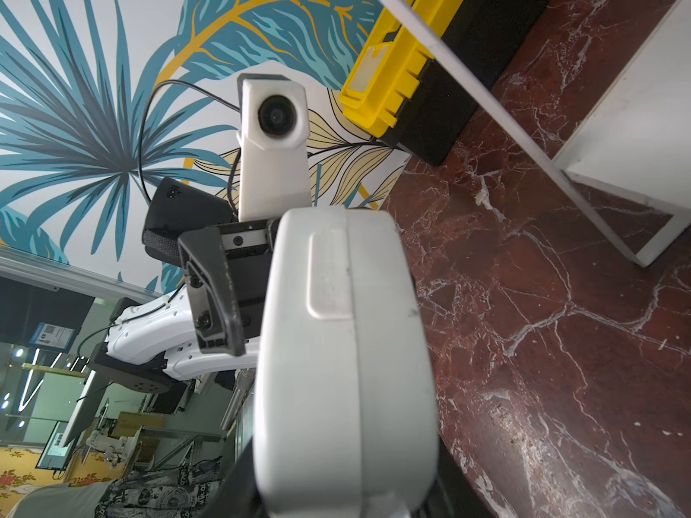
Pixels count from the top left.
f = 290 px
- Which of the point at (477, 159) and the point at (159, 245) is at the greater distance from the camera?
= point at (477, 159)
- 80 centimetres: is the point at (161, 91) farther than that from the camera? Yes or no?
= No
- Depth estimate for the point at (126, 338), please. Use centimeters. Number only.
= 36.7
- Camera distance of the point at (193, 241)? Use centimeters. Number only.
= 14.7
